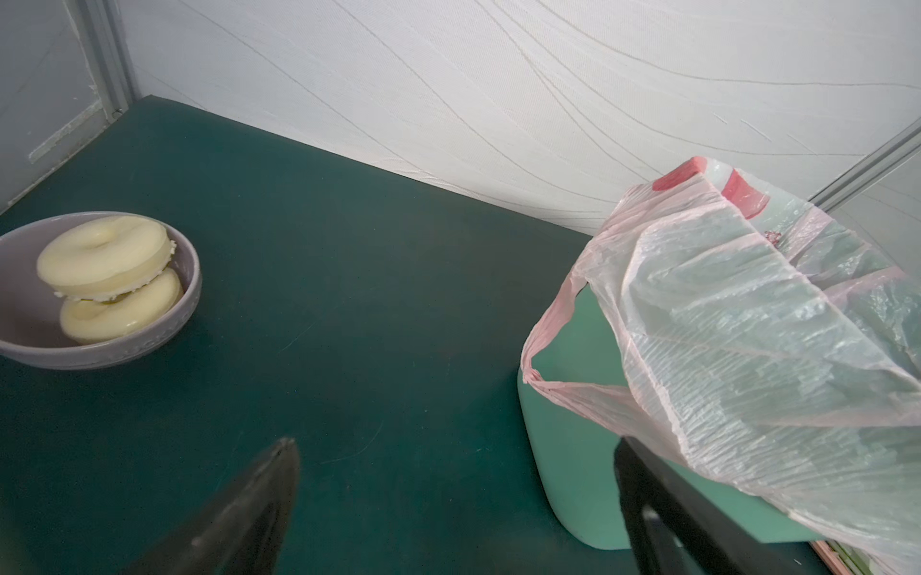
How far is it, along the gripper's heading, from the fingertips to the mint-green bin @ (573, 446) (cm)? Roughly is fine. Digits only. 12
The mint-green bin - right of the hand or not? Yes or no? yes
